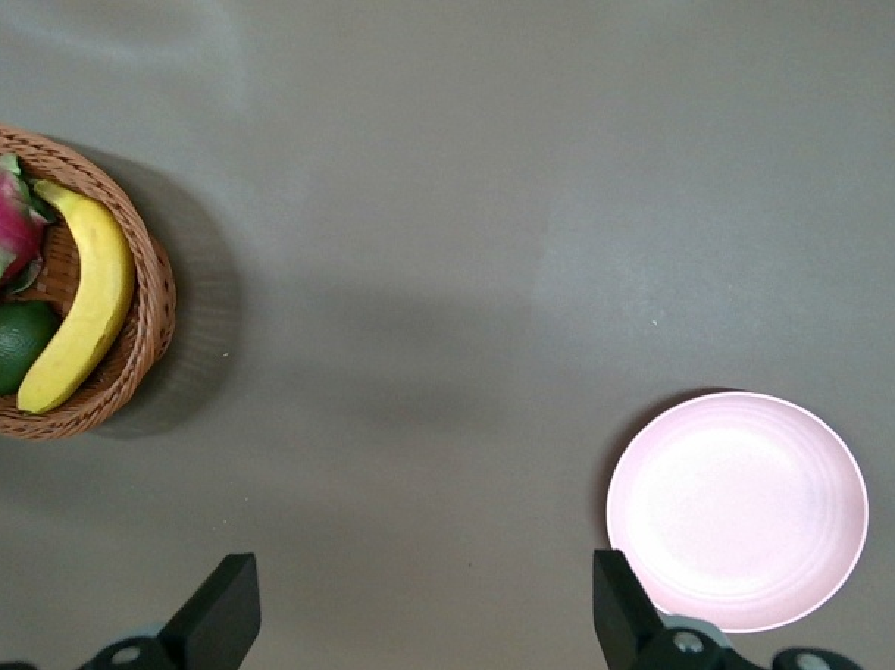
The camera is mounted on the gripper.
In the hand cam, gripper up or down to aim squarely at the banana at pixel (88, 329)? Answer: Up.
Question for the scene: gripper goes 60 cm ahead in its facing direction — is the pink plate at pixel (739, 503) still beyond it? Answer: No.
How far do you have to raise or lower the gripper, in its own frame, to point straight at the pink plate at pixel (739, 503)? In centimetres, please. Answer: Down by 9.6 cm.
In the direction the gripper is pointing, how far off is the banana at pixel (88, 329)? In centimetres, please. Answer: 31.4 cm.
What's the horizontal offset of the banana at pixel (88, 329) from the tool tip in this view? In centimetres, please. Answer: Left by 29.7 cm.
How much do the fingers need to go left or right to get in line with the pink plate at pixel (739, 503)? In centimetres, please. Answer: Right by 24.0 cm.
